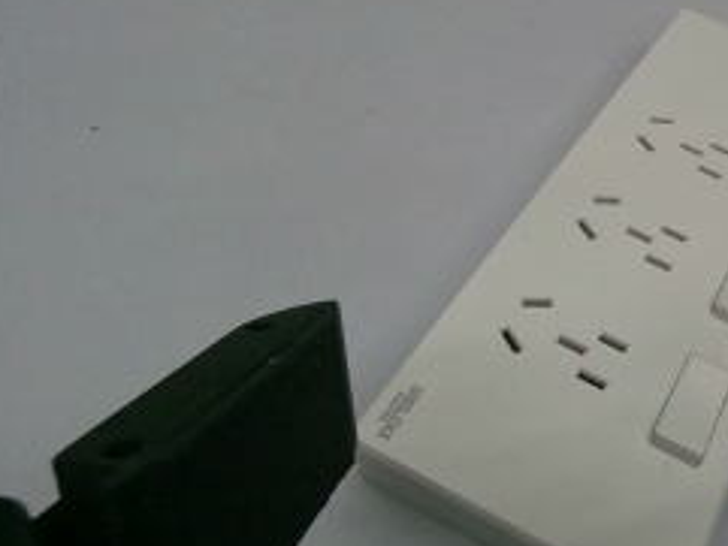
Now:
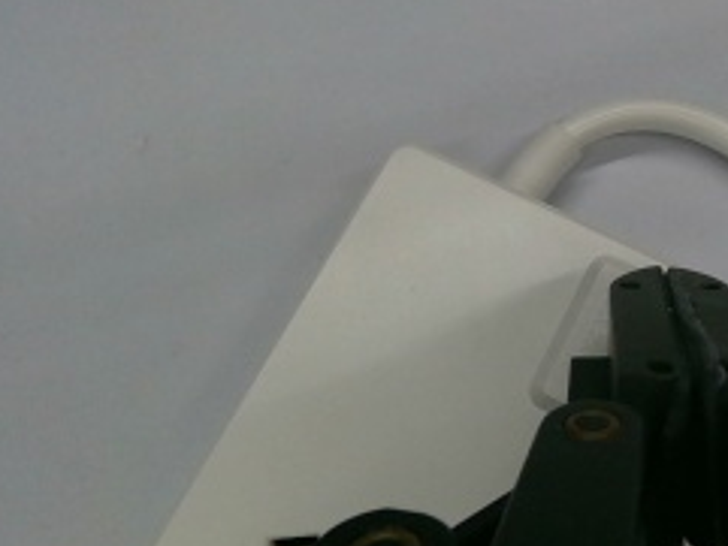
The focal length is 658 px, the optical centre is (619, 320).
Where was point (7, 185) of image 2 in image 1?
[469, 29]
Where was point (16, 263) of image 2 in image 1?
[475, 56]
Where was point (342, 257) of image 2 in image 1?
[667, 37]
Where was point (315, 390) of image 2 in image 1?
[663, 75]
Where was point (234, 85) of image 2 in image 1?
[572, 9]
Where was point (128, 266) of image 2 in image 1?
[529, 64]
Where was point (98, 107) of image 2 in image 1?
[509, 8]
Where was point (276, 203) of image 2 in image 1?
[598, 52]
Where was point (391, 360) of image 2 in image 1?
[694, 71]
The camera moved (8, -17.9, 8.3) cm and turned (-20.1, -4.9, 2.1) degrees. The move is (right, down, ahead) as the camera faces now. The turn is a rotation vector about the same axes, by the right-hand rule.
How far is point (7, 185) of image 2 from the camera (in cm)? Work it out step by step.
In image 1: (469, 29)
Lens distortion: small
Corrected for the turn = (469, 29) rotated by (20.1, 4.9, -2.1) degrees = (478, -297)
Shift in y = -297 − 185 = -482 px
Pixels from centre = -297 − 320 = -617 px
Depth = (focal length × move down − pixels from centre × move ahead) / shift = (658 × (-17.9) − (-617) × 8.3) / (-482) = (-11778.2 − (-5121.1)) / (-482) = -6657.1 / (-482) = 13.8 cm
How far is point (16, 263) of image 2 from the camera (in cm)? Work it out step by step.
In image 1: (475, 56)
Lens distortion: small
Corrected for the turn = (475, 56) rotated by (20.1, 4.9, -2.1) degrees = (490, -256)
Shift in y = -256 − 263 = -519 px
Pixels from centre = -256 − 320 = -576 px
Depth = (focal length × move down − pixels from centre × move ahead) / shift = (658 × (-17.9) − (-576) × 8.3) / (-519) = (-11778.2 − (-4780.8)) / (-519) = -6997.4 / (-519) = 13.5 cm
